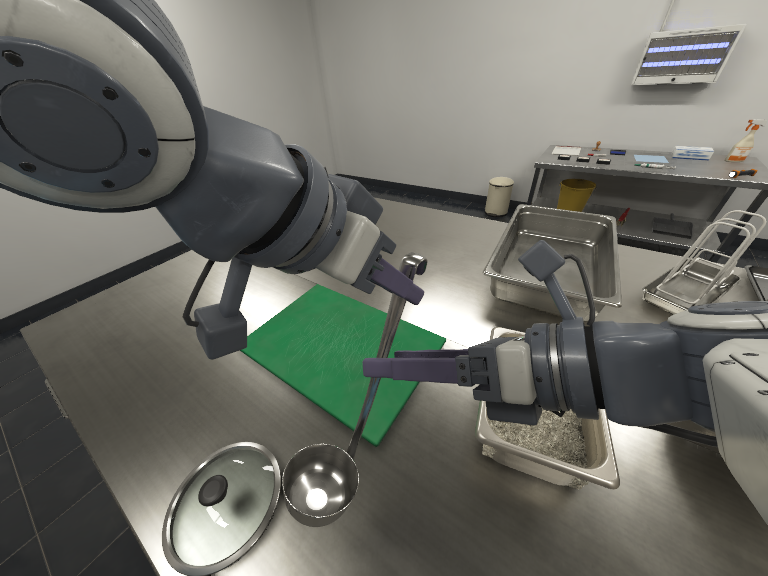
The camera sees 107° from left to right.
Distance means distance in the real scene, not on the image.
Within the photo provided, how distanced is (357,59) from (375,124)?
708mm

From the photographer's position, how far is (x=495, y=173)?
3235 millimetres

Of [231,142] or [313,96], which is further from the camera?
[313,96]

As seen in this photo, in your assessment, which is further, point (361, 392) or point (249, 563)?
point (361, 392)

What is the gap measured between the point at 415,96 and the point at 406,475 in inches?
148.62

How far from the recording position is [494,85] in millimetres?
2801

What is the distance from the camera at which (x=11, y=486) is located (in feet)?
4.362

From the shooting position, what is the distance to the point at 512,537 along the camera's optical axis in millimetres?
414

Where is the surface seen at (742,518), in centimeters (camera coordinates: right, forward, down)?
(52.1, 41.3, 33.5)

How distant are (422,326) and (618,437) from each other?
452mm

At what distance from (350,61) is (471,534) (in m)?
4.415

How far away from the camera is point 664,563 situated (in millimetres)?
383

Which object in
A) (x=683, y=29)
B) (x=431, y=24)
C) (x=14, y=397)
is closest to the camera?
(x=14, y=397)

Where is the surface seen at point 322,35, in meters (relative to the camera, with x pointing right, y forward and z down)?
(-0.757, 3.504, -3.109)

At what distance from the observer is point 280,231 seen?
140 mm

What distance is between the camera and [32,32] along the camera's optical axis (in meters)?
0.064

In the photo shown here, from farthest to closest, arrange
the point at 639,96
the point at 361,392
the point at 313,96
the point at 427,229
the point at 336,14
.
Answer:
the point at 313,96 → the point at 336,14 → the point at 639,96 → the point at 427,229 → the point at 361,392

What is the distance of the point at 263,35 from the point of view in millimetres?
3071

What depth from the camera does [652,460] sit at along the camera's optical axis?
478 millimetres

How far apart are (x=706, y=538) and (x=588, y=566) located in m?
0.178

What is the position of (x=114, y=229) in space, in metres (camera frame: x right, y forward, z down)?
(-2.419, 2.555, -0.525)

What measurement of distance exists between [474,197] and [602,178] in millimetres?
1259

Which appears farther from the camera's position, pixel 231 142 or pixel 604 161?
pixel 604 161
